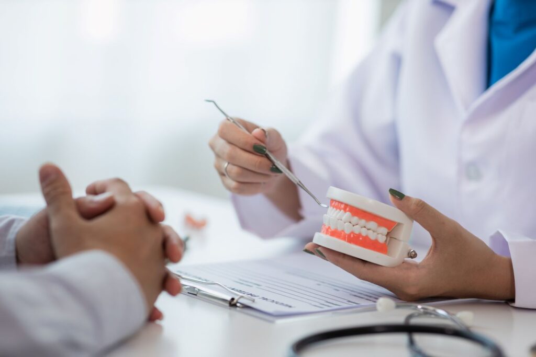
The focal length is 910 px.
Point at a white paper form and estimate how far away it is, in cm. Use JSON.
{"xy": [290, 285], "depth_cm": 84.9}
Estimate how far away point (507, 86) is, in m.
1.05
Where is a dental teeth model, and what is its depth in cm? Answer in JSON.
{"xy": [365, 229], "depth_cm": 76.5}
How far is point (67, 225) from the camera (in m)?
0.69
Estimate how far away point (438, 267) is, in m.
0.80
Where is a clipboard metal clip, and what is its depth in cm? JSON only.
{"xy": [213, 294], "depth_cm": 78.5}
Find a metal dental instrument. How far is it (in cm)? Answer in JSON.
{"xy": [273, 159], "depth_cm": 93.7}
